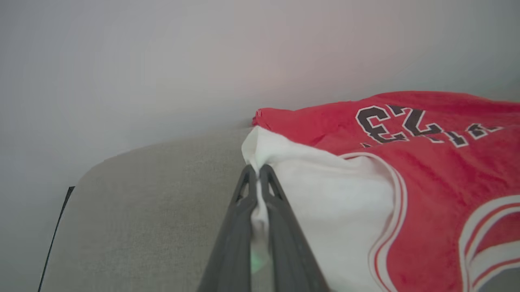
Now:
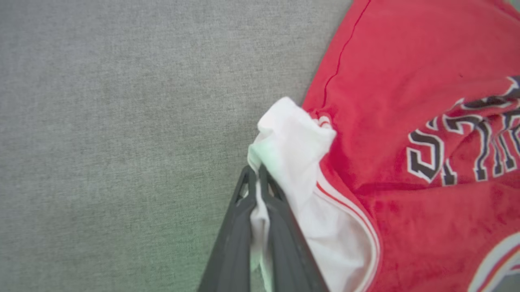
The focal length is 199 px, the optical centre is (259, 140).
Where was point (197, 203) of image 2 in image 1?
out of view
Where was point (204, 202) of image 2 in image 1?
out of view
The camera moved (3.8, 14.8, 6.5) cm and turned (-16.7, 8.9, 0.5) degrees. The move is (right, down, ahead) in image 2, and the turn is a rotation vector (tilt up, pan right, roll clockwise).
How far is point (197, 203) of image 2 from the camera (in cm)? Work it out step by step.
Match in image 1: out of view, so can't triangulate
Depth by eye ~ 12.4 cm
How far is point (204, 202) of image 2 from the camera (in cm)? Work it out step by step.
Match in image 1: out of view, so can't triangulate
Depth by eye ~ 12.5 cm
